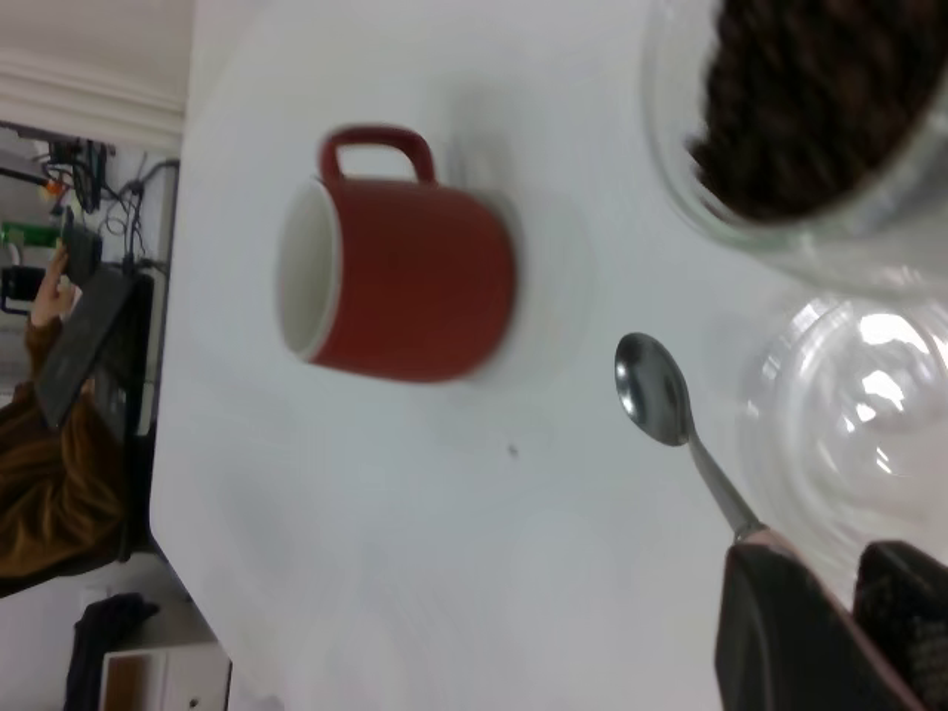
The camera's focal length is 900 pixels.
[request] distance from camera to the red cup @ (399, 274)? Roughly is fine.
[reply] roughly 37 cm
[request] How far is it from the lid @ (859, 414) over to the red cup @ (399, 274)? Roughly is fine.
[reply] roughly 18 cm
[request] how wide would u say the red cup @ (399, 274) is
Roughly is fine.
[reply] roughly 11 cm
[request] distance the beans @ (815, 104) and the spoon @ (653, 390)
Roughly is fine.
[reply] roughly 7 cm
